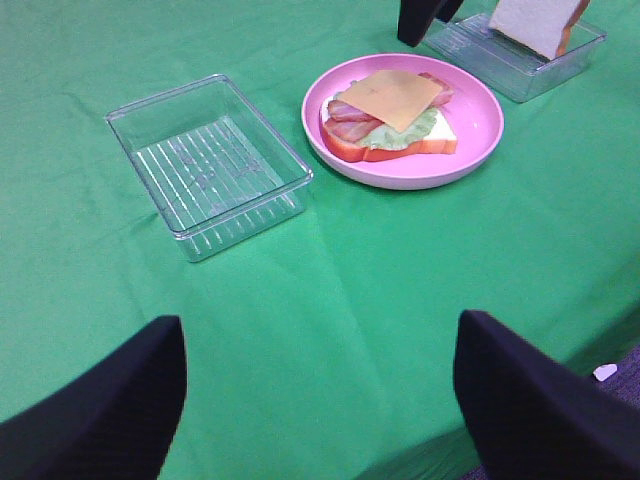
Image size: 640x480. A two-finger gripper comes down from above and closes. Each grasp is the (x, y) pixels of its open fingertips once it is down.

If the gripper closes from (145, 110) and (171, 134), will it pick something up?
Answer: Yes

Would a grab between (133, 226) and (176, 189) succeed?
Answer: Yes

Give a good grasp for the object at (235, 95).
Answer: [[104, 166], [157, 162]]

